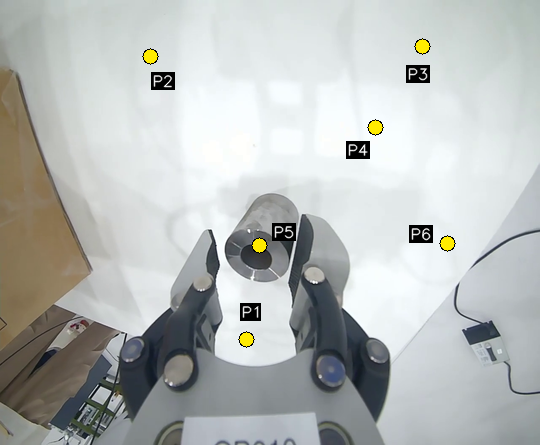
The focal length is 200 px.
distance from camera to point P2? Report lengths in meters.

0.12 m

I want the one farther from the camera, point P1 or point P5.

Point P1

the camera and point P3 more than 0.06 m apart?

Yes

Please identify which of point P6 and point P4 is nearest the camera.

Point P4

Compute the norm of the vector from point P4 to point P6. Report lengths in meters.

0.10 m

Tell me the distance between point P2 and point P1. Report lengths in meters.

0.29 m

